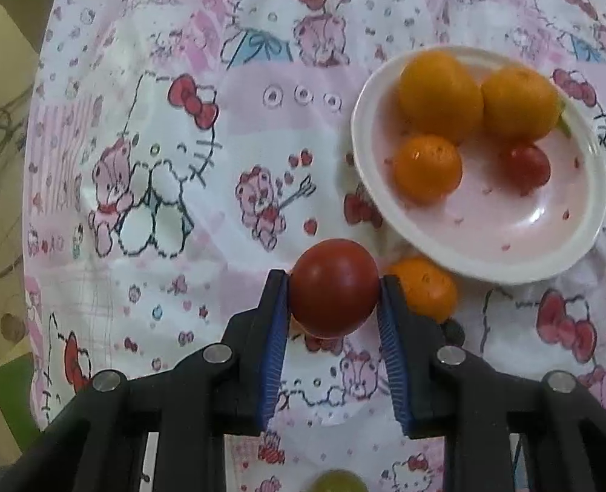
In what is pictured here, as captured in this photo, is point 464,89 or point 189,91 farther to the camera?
point 189,91

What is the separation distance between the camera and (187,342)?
20.4 cm

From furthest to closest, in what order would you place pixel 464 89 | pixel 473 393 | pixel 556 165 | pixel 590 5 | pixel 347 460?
pixel 590 5 → pixel 556 165 → pixel 464 89 → pixel 347 460 → pixel 473 393

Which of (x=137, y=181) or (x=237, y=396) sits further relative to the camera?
(x=137, y=181)

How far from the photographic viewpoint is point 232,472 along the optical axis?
0.183 m

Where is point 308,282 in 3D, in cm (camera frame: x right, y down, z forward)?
(0.2, 1.1, 11.1)

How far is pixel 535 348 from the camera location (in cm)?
20.0

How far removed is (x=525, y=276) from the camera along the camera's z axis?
190 mm

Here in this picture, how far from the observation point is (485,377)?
0.071 meters

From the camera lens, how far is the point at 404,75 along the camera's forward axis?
0.226 metres

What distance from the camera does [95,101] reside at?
260mm

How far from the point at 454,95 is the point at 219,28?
0.649ft

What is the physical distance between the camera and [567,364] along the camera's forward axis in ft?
0.628

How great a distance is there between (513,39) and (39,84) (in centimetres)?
44.7

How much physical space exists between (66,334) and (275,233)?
16.9 cm

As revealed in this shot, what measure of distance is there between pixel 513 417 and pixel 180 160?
0.735 ft

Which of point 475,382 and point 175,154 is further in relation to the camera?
point 175,154

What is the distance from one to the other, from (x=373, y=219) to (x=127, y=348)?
6.75 inches

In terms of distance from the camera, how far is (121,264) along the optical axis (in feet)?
0.697

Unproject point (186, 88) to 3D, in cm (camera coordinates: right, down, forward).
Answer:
(-8.7, -11.0, 24.3)

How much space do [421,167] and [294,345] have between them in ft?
0.425

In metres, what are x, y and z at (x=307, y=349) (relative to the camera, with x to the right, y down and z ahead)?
(0.002, 0.061, 0.212)

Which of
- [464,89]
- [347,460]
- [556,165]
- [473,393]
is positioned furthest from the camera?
[556,165]
